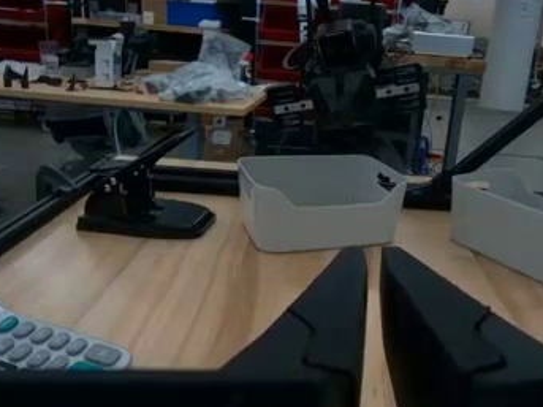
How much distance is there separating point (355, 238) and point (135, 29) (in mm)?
2460

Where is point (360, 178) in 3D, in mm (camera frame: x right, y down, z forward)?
(128, -37, 727)

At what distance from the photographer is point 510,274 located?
1.868 ft

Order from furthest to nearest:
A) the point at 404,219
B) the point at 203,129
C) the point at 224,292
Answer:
the point at 203,129 > the point at 404,219 > the point at 224,292

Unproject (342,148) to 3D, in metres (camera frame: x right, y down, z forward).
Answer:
(0.107, -0.082, 0.753)

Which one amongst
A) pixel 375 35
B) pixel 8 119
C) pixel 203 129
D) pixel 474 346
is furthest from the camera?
pixel 8 119

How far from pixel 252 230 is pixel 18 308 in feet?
0.818

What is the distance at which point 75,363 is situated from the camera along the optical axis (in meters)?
0.383

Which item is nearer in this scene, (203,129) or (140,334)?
(140,334)

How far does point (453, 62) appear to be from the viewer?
221.7cm

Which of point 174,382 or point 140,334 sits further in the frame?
point 140,334

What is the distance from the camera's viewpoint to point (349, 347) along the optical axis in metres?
0.064

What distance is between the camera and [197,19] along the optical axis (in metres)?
4.662

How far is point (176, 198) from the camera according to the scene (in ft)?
2.521

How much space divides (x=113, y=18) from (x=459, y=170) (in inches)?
187.26

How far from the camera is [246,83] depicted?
2.287 metres

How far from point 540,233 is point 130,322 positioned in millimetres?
429

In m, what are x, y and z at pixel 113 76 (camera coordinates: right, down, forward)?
(-0.666, -0.543, 2.263)

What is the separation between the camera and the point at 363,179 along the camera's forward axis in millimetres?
725

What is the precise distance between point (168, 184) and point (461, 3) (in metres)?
4.757

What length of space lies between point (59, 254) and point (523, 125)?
631 millimetres

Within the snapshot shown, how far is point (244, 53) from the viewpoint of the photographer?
2281 millimetres

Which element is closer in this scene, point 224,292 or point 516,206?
point 224,292
